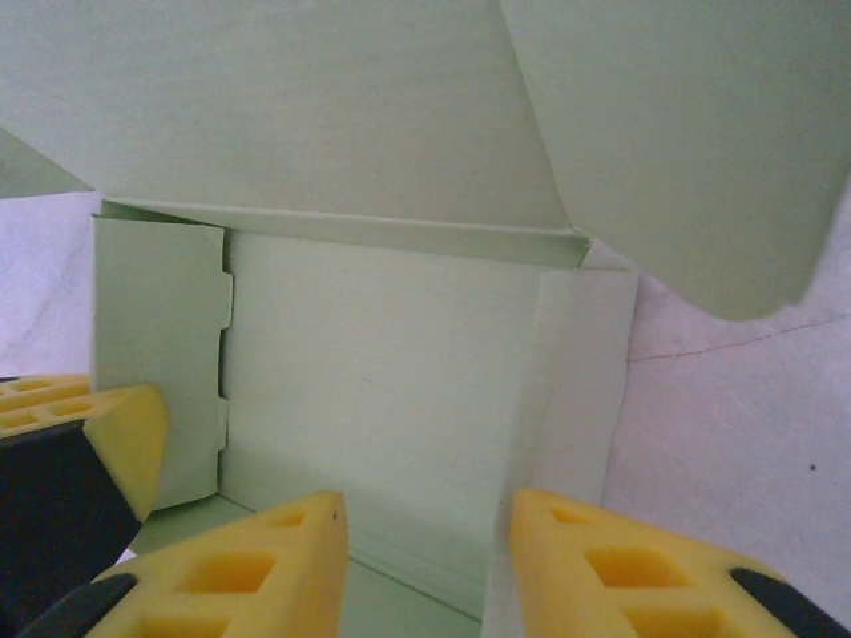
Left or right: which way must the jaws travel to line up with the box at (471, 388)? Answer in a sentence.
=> Compared with the jaws, the box at (471, 388) is off to the right.
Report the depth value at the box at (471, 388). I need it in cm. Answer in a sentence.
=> Measured from the camera, the box at (471, 388) is 13.8 centimeters away.
